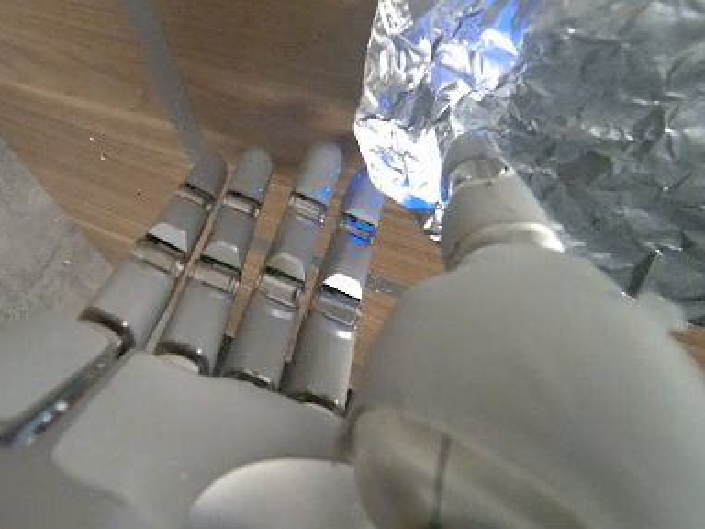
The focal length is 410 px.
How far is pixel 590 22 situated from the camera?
0.115 m

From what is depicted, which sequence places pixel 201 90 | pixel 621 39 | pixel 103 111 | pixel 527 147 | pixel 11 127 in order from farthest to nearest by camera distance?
pixel 11 127 > pixel 103 111 > pixel 201 90 > pixel 527 147 > pixel 621 39

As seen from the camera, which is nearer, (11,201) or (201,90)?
(201,90)

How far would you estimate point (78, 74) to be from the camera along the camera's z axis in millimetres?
210

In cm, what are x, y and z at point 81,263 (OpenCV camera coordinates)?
(-31.7, -0.2, 42.8)

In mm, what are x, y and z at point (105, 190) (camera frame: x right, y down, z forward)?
(-206, -58, 310)

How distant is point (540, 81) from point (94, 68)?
21.0 centimetres

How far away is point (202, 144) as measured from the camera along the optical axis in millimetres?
222

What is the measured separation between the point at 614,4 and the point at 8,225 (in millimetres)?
441

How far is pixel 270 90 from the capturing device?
0.179 metres

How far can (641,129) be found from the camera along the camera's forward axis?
0.429 feet

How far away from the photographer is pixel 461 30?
0.393 feet

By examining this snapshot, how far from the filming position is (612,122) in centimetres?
13.1

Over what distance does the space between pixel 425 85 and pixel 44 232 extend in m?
0.416

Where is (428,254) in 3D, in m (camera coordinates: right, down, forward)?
(0.039, -0.005, 0.235)

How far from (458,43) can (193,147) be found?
0.526 ft

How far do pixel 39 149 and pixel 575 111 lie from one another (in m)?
0.361

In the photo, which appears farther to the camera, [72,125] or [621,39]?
[72,125]

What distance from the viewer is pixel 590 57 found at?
12.0cm

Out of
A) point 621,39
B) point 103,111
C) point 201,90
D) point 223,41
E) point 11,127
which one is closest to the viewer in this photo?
point 621,39

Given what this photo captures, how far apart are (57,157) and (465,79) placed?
0.320 metres

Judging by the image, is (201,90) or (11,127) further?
(11,127)

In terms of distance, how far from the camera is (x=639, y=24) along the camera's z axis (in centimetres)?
11.4
